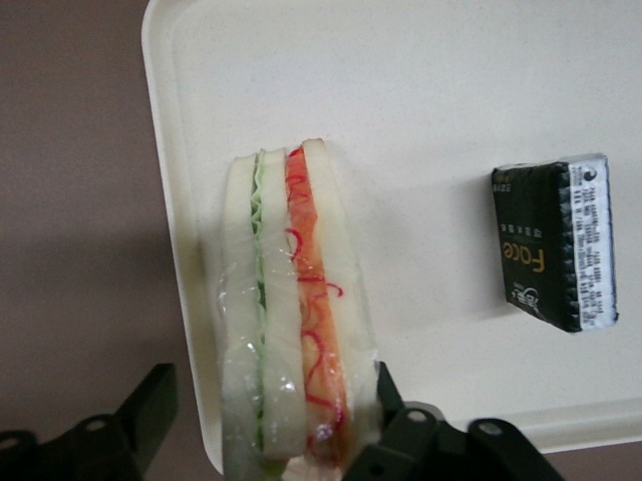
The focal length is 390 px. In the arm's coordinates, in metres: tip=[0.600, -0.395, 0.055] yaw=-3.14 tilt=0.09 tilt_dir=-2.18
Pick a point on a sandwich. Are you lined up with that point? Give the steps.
Sandwich: at (292, 342)
Spot straight below the gripper: (294, 370)
Offset right in the picture ≈ 0.000 m
Offset up in the picture ≈ 0.025 m
Picture right, in the arm's axes = (cos(yaw), sin(yaw)) = (cos(-3.14), sin(-3.14)) = (-1.000, -0.002)
Picture up, in the arm's axes = (-sin(yaw), cos(yaw)) = (0.002, -1.000)
Move = offset right × picture right + offset up × picture up = 0.000 × (-1.000, -0.002) + 0.025 × (0.002, -1.000) = (0.000, -0.025) m
New position = tip + move = (0.600, -0.395) + (0.000, -0.025) = (0.600, -0.420) m
Distance to move = √(0.000² + (-0.025)²) = 0.025 m
Lined up (within 0.02 m)? 0.025 ≥ 0.02, so no
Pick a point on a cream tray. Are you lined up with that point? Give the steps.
Cream tray: at (421, 120)
Spot straight below the gripper: (294, 370)
Offset right in the picture ≈ 0.067 m
Offset up in the picture ≈ 0.113 m
Picture right, in the arm's axes = (cos(yaw), sin(yaw)) = (cos(-3.14), sin(-3.14)) = (-1.000, -0.002)
Picture up, in the arm's axes = (-sin(yaw), cos(yaw)) = (0.002, -1.000)
Move = offset right × picture right + offset up × picture up = 0.067 × (-1.000, -0.002) + 0.113 × (0.002, -1.000) = (-0.067, -0.113) m
New position = tip + move = (0.600, -0.395) + (-0.067, -0.113) = (0.533, -0.508) m
Distance to move = √((-0.067)² + (-0.113)²) = 0.131 m
Lined up (within 0.02 m)? 0.131 ≥ 0.02, so no
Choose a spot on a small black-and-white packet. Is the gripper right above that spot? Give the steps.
Small black-and-white packet: at (554, 244)
Spot straight below the gripper: (294, 370)
Offset right in the picture ≈ 0.111 m
Offset up in the picture ≈ 0.052 m
Picture right, in the arm's axes = (cos(yaw), sin(yaw)) = (cos(-3.14), sin(-3.14)) = (-1.000, -0.002)
Picture up, in the arm's axes = (-sin(yaw), cos(yaw)) = (0.002, -1.000)
Move = offset right × picture right + offset up × picture up = 0.111 × (-1.000, -0.002) + 0.052 × (0.002, -1.000) = (-0.111, -0.052) m
New position = tip + move = (0.600, -0.395) + (-0.111, -0.052) = (0.489, -0.447) m
Distance to move = √((-0.111)² + (-0.052)²) = 0.123 m
Lined up (within 0.02 m)? 0.123 ≥ 0.02, so no
